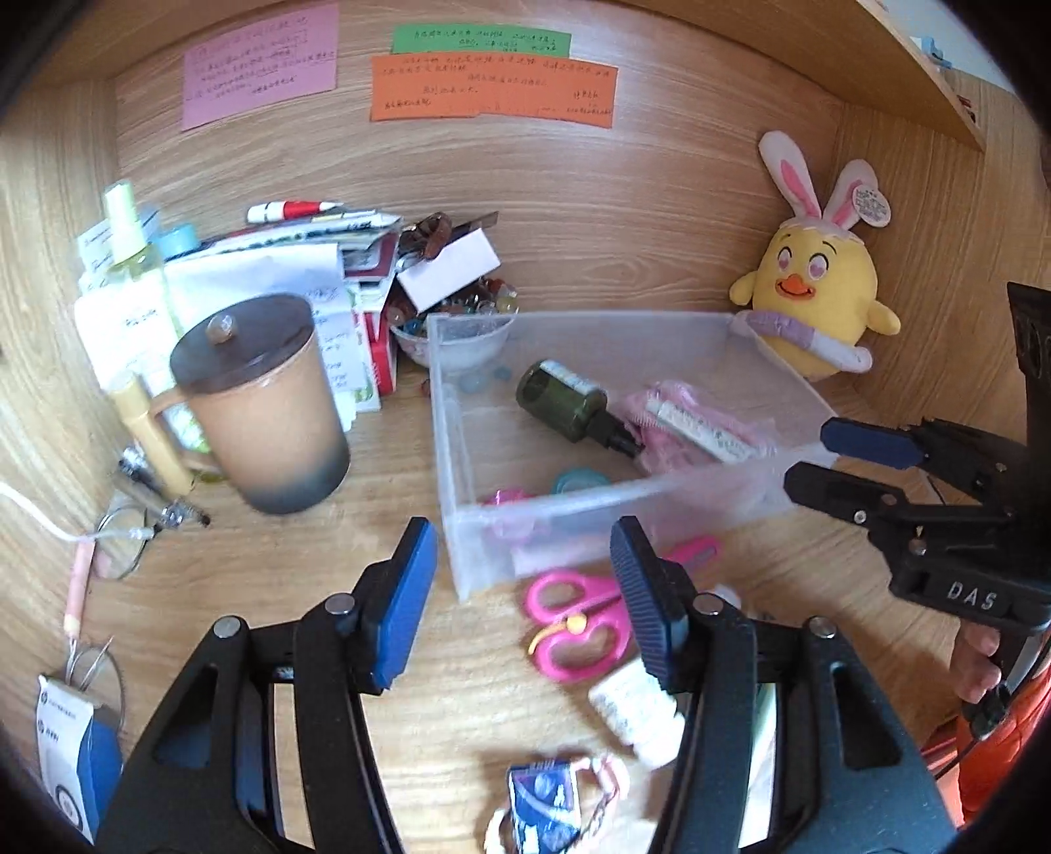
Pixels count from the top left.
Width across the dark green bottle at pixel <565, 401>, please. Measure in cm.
4.0 cm

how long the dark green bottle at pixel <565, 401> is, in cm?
9.5 cm

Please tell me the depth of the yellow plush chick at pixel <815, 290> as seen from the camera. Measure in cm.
30.7 cm

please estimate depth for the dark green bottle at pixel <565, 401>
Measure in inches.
10.3 in

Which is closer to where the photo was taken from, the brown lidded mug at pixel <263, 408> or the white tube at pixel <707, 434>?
the brown lidded mug

